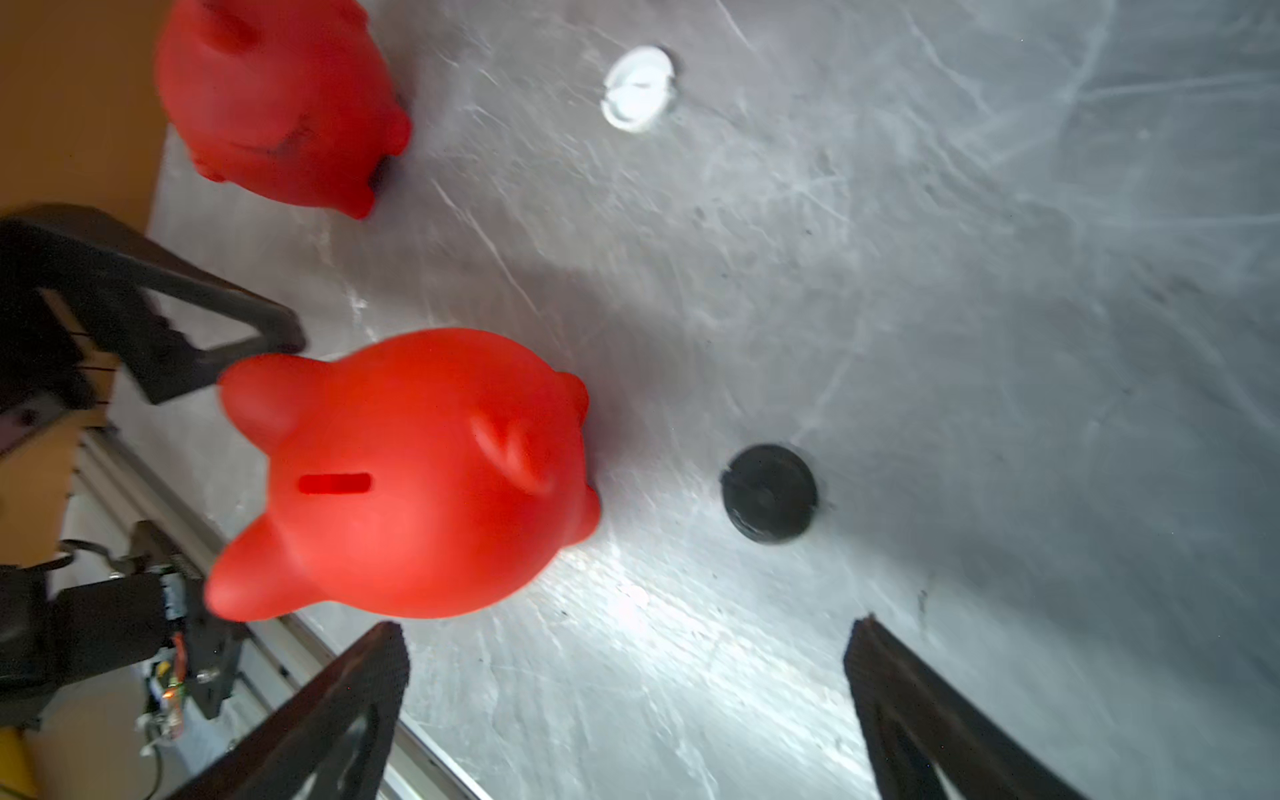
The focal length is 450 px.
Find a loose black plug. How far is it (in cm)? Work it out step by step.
Position in the image: (769, 493)
Opposite edges: (726, 511), (813, 476)
Size in pixels = √((813 - 726)² + (511 - 476)²) = 94 px
Physical size ≈ 3.4 cm
Distance from the camera = focal length · physical size / size in pixels = 450 · 3.4 / 94 = 16.3 cm
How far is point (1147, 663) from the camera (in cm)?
12.5
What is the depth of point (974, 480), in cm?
14.6
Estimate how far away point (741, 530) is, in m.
0.174
